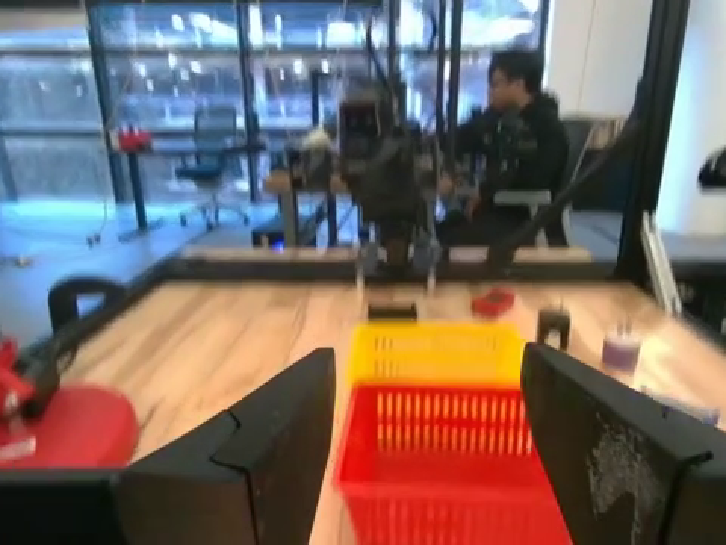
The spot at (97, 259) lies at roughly 372cm from the camera.
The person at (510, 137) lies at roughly 191cm from the camera.
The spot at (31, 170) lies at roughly 464cm from the camera.
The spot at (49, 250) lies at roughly 403cm from the camera.
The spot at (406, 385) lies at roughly 36cm from the camera.
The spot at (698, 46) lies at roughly 336cm from the camera.
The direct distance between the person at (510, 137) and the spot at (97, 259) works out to 316cm.
